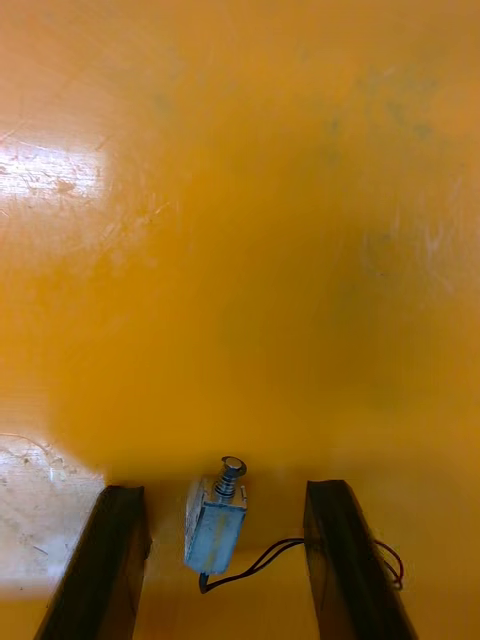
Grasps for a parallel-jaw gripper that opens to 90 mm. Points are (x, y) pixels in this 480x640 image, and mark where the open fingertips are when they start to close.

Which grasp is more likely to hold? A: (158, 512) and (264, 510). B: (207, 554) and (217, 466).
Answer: A

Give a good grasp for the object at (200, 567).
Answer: [[146, 507], [275, 529]]

